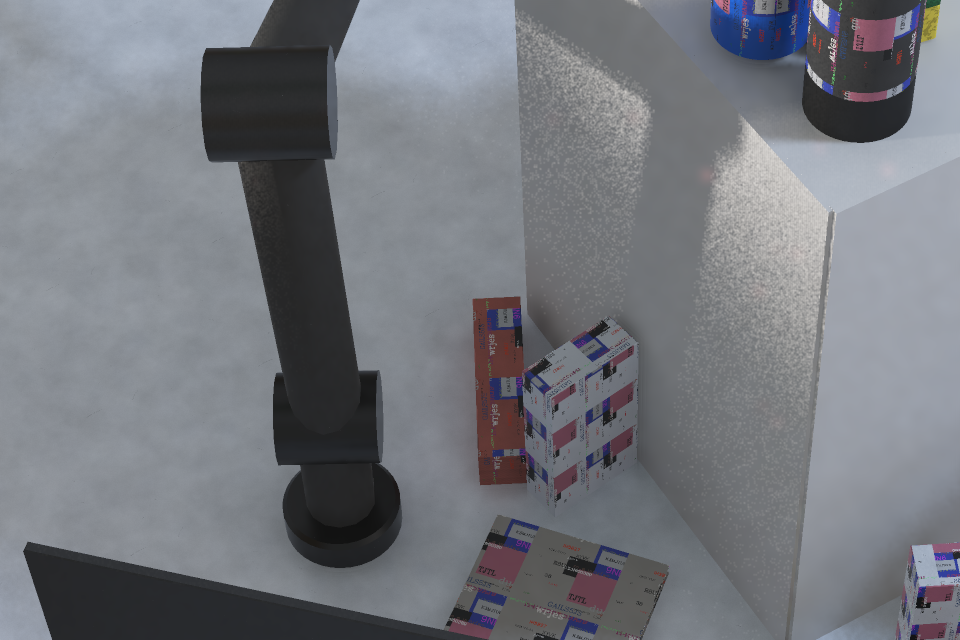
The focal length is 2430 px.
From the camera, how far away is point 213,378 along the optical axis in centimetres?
227.3

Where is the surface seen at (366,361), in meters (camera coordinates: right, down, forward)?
(-0.106, 0.039, 2.278)

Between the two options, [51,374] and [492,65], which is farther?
[492,65]

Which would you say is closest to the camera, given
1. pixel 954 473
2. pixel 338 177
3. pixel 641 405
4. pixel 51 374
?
pixel 954 473

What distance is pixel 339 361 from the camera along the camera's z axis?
6.322 feet

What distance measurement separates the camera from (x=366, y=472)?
208.4cm

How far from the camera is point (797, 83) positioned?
1.71m

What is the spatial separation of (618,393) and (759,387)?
24.3cm

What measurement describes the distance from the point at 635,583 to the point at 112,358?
55.4 centimetres

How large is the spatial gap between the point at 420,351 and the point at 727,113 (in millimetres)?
639

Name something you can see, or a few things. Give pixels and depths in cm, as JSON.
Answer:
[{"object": "box", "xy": [499, 390], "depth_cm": 219.7}]

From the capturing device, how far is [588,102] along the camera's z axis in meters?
1.94

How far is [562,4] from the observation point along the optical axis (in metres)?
1.91

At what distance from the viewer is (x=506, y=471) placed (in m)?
2.17

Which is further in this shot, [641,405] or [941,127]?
[641,405]

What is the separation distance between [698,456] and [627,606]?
146 millimetres

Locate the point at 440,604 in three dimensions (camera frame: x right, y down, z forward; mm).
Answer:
(-34, 246, 2102)

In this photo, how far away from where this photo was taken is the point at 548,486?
2.13 meters
